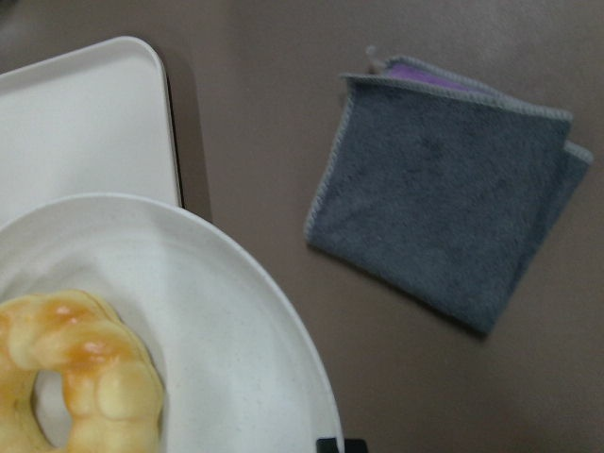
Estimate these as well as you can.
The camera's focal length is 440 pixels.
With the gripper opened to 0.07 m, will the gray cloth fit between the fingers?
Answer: No.
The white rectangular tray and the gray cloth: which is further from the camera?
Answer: white rectangular tray
